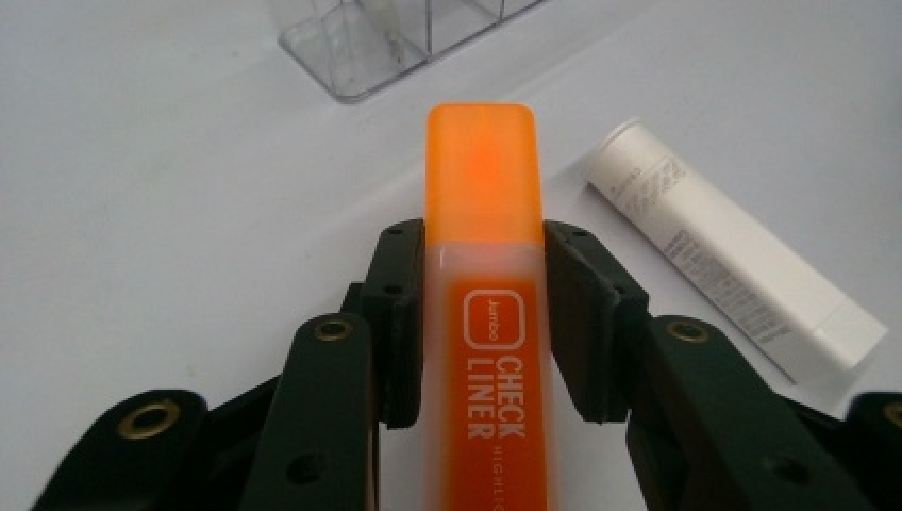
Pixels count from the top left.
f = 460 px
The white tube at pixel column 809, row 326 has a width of 25 mm.
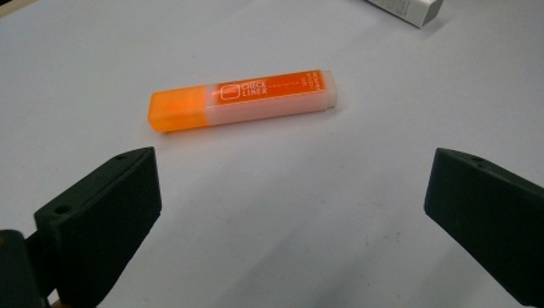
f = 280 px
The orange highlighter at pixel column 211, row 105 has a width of 24 mm.
